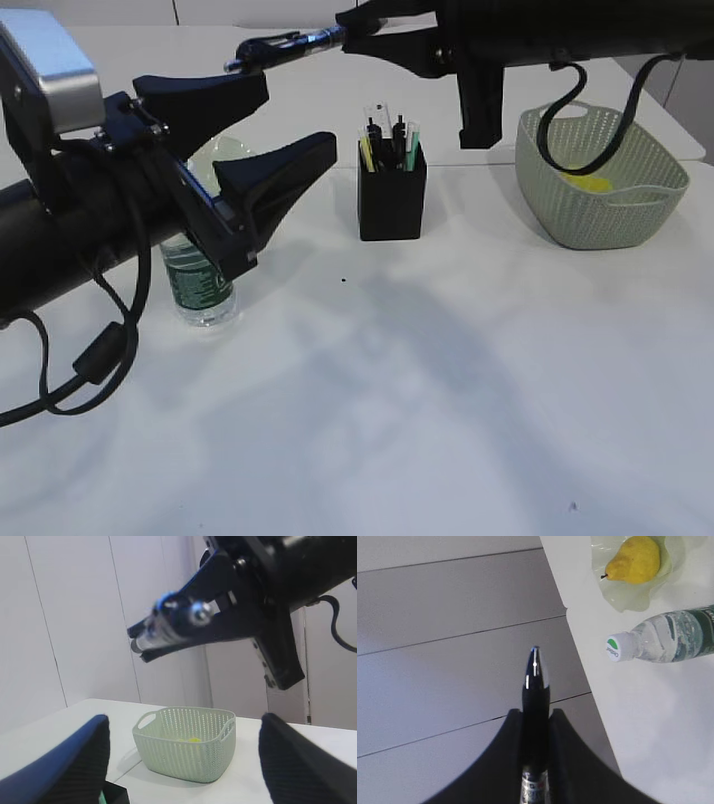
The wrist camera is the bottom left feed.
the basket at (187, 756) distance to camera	512 mm
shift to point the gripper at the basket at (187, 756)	Right 11 mm; down 274 mm
